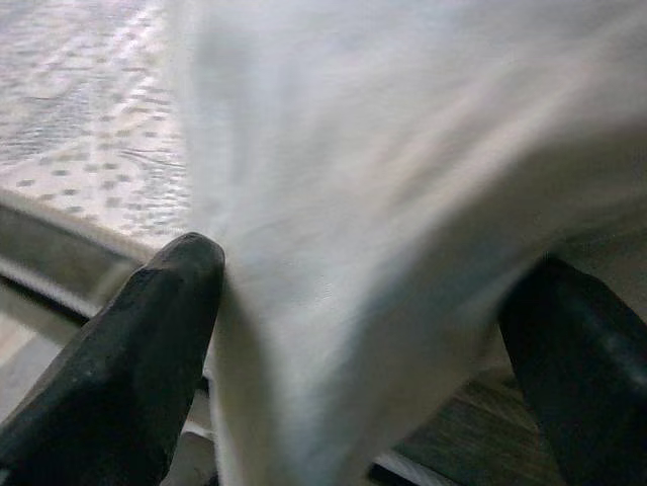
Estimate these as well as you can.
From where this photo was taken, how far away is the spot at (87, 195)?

Roughly 26.3 centimetres from the viewpoint.

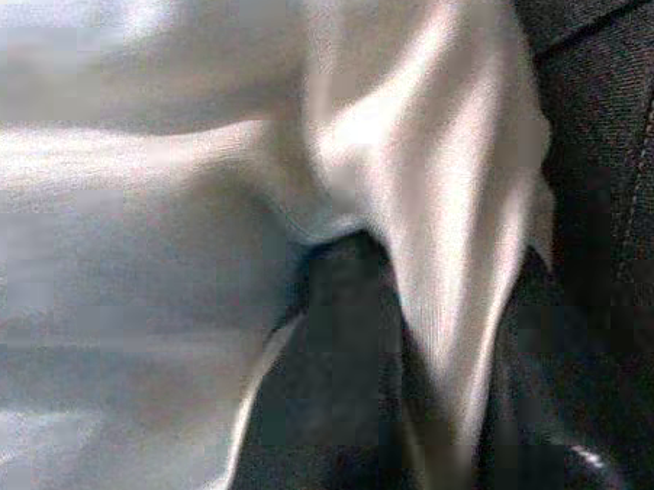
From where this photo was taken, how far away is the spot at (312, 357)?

Roughly 6.4 centimetres from the viewpoint.

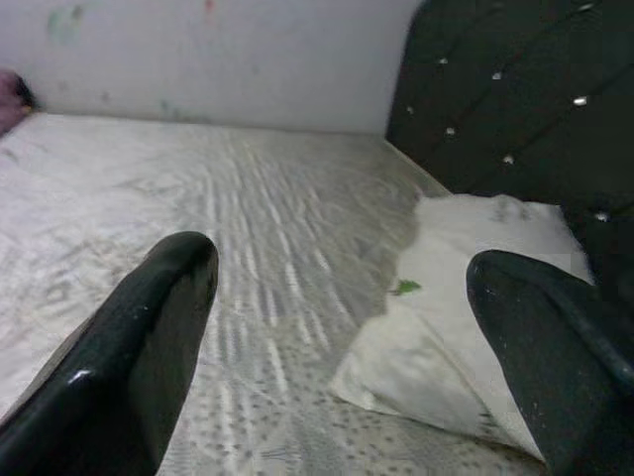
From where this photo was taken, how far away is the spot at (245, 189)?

Roughly 102.8 centimetres from the viewpoint.

